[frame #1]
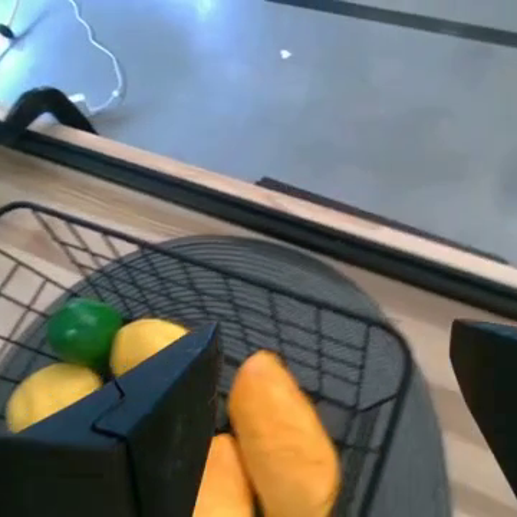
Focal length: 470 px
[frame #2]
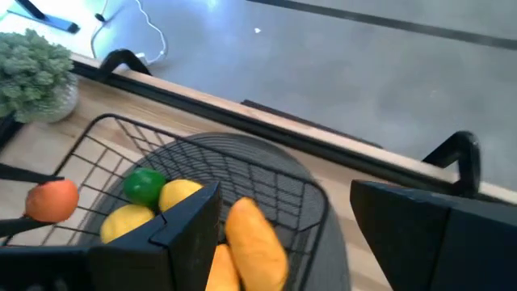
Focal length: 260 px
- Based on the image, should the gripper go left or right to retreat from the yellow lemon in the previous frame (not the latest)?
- Right
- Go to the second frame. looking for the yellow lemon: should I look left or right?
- Left
